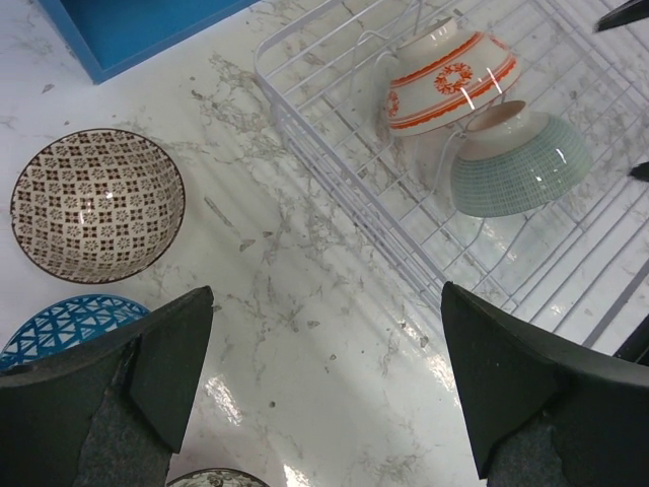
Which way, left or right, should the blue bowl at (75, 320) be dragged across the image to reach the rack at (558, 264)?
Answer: right
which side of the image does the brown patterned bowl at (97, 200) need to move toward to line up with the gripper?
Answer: right
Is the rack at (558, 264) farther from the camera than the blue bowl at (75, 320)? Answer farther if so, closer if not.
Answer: farther
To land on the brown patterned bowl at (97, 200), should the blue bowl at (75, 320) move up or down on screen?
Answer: up
